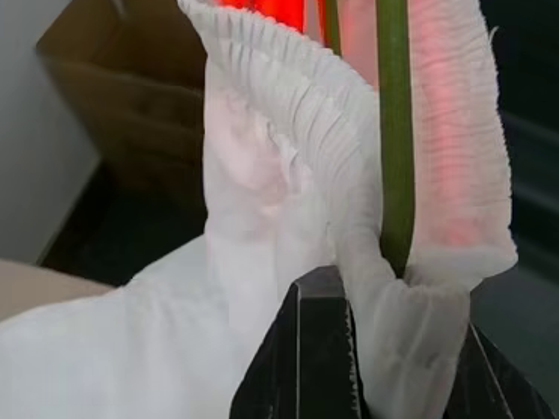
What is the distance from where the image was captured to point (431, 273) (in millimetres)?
69

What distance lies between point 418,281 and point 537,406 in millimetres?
19

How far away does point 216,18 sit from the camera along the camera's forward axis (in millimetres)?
112

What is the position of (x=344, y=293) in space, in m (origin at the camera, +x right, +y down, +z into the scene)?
(0.008, 0.010, 0.071)

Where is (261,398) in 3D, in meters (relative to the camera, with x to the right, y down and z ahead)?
(-0.002, 0.020, 0.062)

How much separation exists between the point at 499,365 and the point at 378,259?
0.059ft

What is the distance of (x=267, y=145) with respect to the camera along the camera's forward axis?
0.412 feet

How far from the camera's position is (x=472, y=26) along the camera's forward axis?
0.306 feet

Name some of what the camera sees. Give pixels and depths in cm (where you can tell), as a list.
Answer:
- gathered waistband (296, 121): 10.3 cm
- thin olive wire hanger (389, 73)

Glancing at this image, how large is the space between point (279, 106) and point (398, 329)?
5.5cm

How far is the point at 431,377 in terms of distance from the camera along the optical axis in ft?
0.199

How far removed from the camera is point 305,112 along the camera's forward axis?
3.93 inches

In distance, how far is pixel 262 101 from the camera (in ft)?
0.366

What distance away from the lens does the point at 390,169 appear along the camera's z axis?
0.231ft
